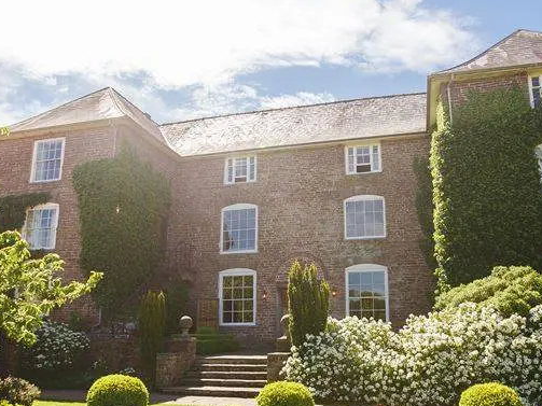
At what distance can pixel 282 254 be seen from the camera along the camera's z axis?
19.2 metres

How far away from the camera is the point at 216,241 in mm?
20484

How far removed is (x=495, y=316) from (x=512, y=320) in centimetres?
41

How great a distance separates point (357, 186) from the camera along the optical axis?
1900 centimetres

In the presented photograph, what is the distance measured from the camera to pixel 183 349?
14.1 metres

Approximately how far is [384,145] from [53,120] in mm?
15121

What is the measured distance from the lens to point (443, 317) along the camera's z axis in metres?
11.4

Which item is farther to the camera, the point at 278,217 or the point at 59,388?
the point at 278,217

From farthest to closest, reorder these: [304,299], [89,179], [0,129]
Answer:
[89,179], [304,299], [0,129]

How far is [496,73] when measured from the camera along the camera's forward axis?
15.1m

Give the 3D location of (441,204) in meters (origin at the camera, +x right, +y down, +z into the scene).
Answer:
(5.96, 0.07, 14.58)

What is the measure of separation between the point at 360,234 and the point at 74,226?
12064 mm

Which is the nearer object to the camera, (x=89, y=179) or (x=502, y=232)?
(x=502, y=232)

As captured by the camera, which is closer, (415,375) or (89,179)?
(415,375)

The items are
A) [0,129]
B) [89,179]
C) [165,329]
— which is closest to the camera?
[0,129]

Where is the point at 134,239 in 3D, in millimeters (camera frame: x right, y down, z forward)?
(-5724, 1655, 18922)

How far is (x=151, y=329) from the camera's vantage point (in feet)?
47.3

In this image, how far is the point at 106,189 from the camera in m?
18.5

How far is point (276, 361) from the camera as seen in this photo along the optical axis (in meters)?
12.1

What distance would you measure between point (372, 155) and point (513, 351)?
37.5ft

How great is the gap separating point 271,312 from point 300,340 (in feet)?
20.8

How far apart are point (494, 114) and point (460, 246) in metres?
4.74

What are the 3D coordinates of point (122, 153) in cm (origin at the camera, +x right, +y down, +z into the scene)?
(-617, -198, 1921)
